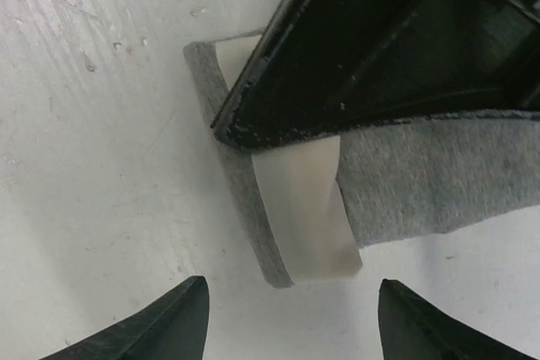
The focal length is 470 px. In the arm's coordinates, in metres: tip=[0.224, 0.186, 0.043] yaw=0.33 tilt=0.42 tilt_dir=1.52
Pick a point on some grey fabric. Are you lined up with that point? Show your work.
Grey fabric: pixel (435, 174)
Where the gripper would land: (284, 259)
Offset right in the image ≈ 0.058 m
Offset up in the image ≈ 0.024 m
Image right, in the arm's axes = (cos(yaw), sin(yaw)) = (cos(0.33), sin(0.33)) = (0.946, 0.324)
Image up, in the arm's axes = (-sin(yaw), cos(yaw)) = (-0.324, 0.946)
Move = offset right * image right + offset up * image up = 0.058 * (0.946, 0.324) + 0.024 * (-0.324, 0.946) = (0.047, 0.041) m
New position = tip + move = (0.224, 0.186) + (0.047, 0.041) = (0.271, 0.227) m
Length of the move = sqrt(0.047^2 + 0.041^2) = 0.062 m
Lined up (within 0.02 m)? 0.062 >= 0.02, so no
